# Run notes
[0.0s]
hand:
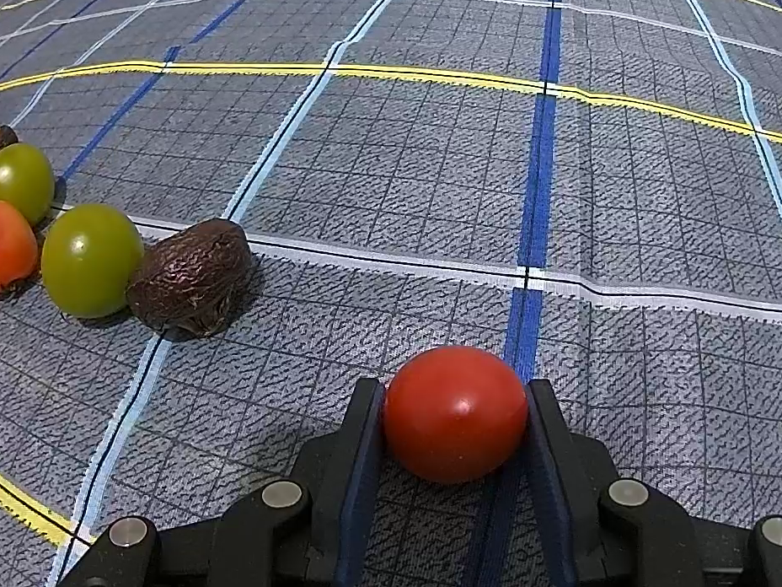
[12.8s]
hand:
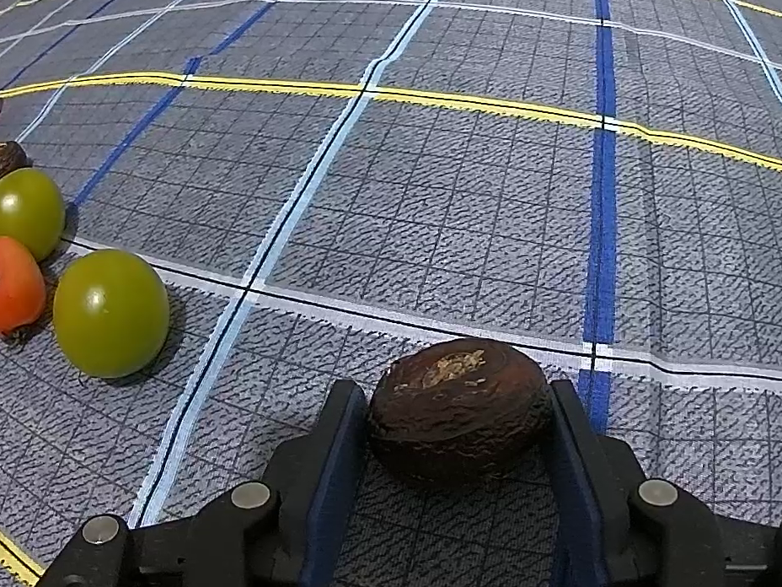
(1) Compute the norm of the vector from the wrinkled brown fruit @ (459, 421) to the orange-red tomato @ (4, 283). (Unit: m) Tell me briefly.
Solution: ~0.152 m
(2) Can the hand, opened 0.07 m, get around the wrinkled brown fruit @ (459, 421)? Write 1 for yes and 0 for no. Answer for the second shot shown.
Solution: 1
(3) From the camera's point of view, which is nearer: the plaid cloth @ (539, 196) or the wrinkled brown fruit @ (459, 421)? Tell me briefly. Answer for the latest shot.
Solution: That's the wrinkled brown fruit.
